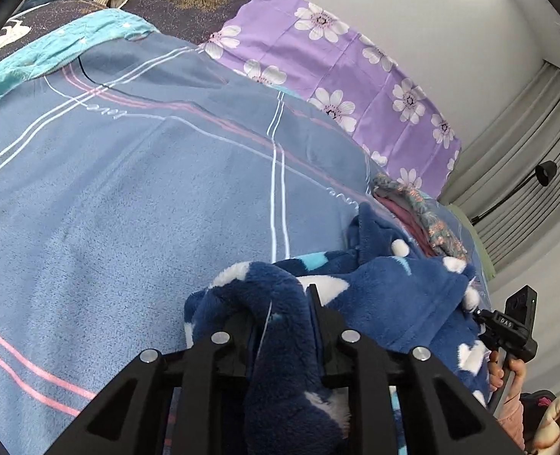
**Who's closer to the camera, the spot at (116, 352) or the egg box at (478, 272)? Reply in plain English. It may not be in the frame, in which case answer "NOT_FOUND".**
NOT_FOUND

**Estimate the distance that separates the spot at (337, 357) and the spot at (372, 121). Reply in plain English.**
Around 1121 millimetres.

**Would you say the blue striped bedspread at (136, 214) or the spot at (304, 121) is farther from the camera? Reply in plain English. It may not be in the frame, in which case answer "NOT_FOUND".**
The farther one is the spot at (304, 121).

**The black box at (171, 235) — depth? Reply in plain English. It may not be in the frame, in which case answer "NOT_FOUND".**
NOT_FOUND

